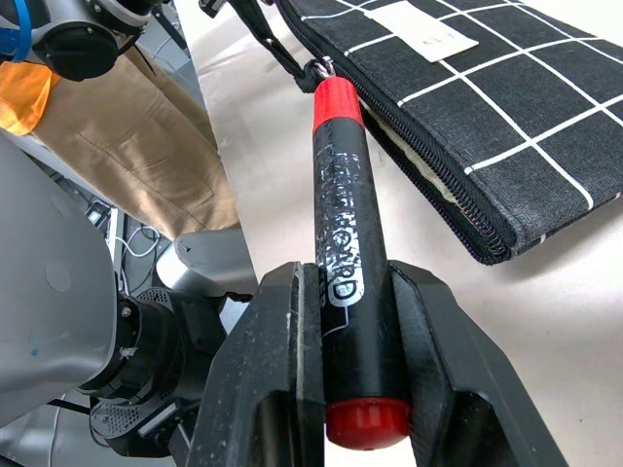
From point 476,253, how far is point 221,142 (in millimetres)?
239

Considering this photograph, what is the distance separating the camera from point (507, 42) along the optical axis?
17.9 cm

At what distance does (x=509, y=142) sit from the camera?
13.7cm

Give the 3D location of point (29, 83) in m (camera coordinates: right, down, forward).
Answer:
(-0.443, -0.238, 0.608)

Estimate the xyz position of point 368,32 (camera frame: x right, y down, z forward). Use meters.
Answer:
(0.030, -0.098, 0.187)

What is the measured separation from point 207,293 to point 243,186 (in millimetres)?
251

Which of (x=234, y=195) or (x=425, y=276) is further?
(x=234, y=195)

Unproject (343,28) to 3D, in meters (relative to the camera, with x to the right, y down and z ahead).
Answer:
(0.018, -0.101, 0.190)

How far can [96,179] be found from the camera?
2.456ft

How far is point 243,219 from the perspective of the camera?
0.261 m

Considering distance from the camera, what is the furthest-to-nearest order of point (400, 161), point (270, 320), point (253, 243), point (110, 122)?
1. point (110, 122)
2. point (253, 243)
3. point (400, 161)
4. point (270, 320)

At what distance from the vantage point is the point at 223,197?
94.6 centimetres

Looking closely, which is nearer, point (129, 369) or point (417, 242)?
point (417, 242)

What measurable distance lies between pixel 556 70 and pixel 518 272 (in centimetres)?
8.8

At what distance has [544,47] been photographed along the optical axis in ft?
0.582

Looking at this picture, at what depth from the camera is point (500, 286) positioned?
16.6 centimetres

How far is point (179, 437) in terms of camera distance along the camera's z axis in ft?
1.192

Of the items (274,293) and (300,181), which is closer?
(274,293)

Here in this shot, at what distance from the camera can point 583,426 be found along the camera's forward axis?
0.132 meters

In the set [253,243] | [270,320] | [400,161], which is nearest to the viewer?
[270,320]

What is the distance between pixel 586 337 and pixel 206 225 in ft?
2.918

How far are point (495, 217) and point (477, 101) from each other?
0.055 metres

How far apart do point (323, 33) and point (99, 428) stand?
398 millimetres
